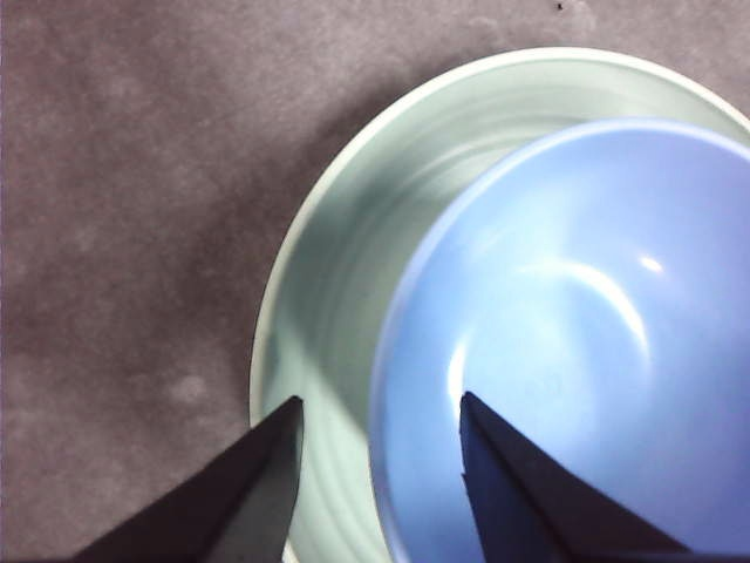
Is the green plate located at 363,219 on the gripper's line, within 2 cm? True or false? false
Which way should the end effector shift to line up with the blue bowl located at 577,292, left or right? right
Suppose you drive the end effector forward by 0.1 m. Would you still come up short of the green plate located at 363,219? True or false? false
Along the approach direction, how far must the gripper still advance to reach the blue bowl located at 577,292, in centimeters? 5.5
